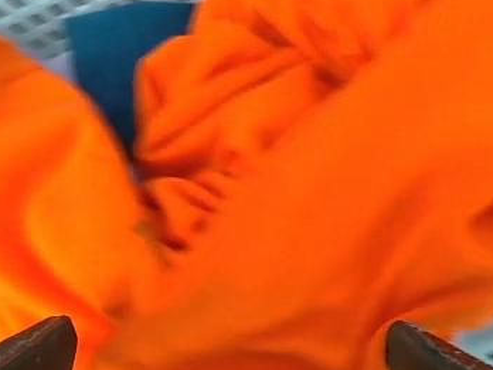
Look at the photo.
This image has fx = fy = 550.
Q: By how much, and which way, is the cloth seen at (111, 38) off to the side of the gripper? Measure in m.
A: Left 0.050 m.
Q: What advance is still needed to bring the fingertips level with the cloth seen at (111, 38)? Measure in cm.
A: About 13.2 cm.
